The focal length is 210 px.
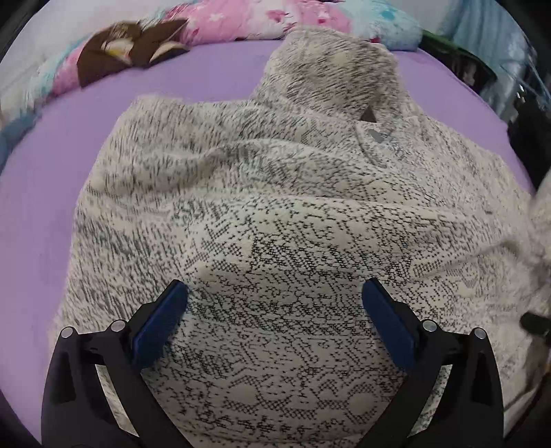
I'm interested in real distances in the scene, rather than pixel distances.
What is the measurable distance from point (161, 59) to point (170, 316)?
637 millimetres

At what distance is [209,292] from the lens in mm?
99

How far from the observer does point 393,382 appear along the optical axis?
0.243 feet

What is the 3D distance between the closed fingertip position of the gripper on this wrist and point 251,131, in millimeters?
109

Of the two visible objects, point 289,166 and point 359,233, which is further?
point 289,166

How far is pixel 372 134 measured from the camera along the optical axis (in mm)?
161

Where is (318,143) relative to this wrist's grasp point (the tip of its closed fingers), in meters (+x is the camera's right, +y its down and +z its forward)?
(0.035, -0.098, 0.023)

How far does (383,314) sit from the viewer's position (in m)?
0.08

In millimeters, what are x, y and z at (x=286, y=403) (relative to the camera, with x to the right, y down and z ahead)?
(7, 84, 74)

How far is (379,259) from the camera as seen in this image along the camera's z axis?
0.331 feet

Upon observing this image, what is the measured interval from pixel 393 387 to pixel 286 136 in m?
0.18

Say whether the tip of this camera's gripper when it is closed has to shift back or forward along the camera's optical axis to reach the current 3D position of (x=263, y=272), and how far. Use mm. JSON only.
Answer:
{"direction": "back", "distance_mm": 31}

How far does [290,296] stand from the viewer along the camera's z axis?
0.327ft

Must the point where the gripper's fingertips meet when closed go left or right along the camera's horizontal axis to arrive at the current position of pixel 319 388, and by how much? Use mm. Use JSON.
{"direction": "right", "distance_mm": 23}

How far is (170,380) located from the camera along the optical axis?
72mm

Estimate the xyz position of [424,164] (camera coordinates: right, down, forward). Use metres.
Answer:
(0.136, -0.054, 0.149)

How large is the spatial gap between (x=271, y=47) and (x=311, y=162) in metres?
0.53

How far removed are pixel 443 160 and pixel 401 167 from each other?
2.86 inches

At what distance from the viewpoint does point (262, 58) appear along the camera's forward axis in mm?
356

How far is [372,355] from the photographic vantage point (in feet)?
0.28

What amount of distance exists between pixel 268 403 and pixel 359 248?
0.09 meters

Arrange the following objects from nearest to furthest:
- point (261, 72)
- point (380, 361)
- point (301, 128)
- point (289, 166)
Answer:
point (380, 361)
point (289, 166)
point (301, 128)
point (261, 72)

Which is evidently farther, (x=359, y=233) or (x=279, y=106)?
(x=279, y=106)

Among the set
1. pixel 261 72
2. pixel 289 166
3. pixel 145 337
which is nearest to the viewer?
pixel 145 337

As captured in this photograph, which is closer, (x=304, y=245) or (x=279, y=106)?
(x=304, y=245)

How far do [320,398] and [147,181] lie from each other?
155 mm

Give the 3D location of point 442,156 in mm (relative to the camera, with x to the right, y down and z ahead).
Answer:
(175, -71, 158)
